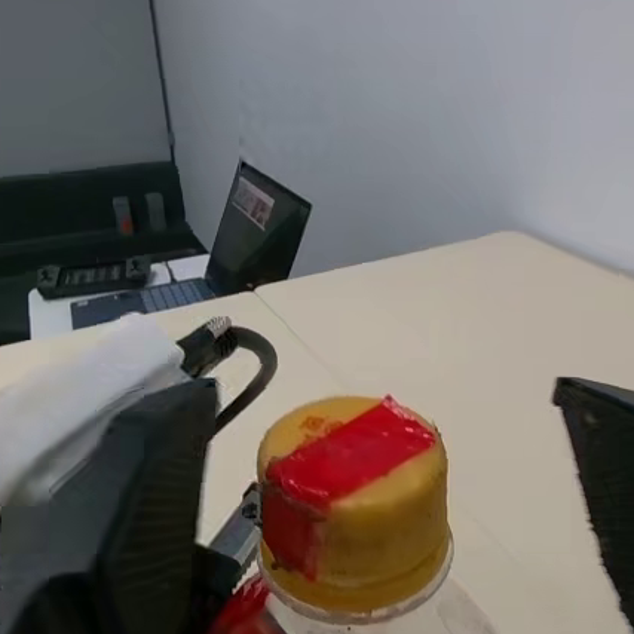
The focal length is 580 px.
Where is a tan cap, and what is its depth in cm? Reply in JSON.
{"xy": [352, 466], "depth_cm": 8.2}
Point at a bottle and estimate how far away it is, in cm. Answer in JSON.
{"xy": [352, 608], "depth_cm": 8.3}
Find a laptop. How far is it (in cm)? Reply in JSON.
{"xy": [263, 224], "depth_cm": 89.9}
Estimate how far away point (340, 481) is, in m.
0.080
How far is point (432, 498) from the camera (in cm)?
8.1
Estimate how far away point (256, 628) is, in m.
0.093
